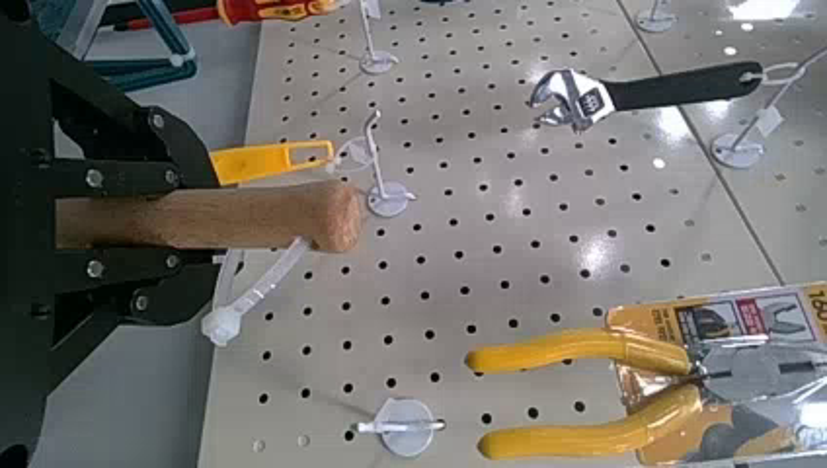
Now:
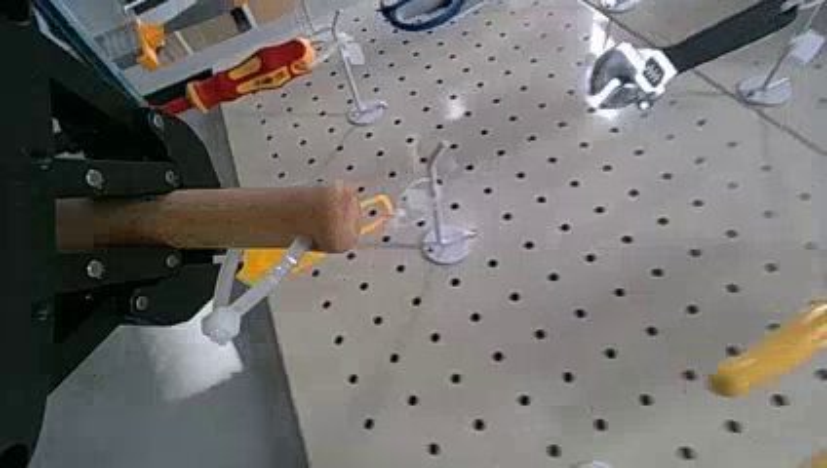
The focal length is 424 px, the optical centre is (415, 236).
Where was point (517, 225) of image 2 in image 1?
[453, 202]
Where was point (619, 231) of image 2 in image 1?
[532, 234]
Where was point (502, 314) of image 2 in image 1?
[404, 270]
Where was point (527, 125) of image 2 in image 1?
[506, 117]
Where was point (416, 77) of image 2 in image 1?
[435, 41]
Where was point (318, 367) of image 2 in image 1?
[251, 263]
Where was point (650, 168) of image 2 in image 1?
[589, 190]
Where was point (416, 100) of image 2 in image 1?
[424, 64]
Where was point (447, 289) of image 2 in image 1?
[372, 236]
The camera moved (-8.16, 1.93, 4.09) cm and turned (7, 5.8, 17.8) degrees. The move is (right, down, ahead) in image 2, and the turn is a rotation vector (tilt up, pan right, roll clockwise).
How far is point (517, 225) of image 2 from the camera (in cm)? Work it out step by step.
Match in image 1: (453, 202)
Lens distortion: small
Corrected for the turn = (453, 202) rotated by (-7, -5.8, -17.8) degrees = (406, 250)
Disparity in x = 406 - 517 = -111 px
Pixels from centre = 406 - 415 = -9 px
Depth = (focal length * move right - pixels from centre * move ahead) / disparity = (424 * (-8.16) - (-9) * 4.09) / (-111) = (-3459.84 - (-36.81)) / (-111) = -3423.03 / (-111) = 30.8 cm
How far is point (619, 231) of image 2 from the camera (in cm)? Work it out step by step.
Match in image 1: (532, 234)
Lens distortion: small
Corrected for the turn = (532, 234) rotated by (-7, -5.8, -17.8) degrees = (490, 256)
Disparity in x = 490 - 619 = -129 px
Pixels from centre = 490 - 415 = 75 px
Depth = (focal length * move right - pixels from centre * move ahead) / disparity = (424 * (-8.16) - 75 * 4.09) / (-129) = (-3459.84 - 306.75) / (-129) = -3766.59 / (-129) = 29.2 cm
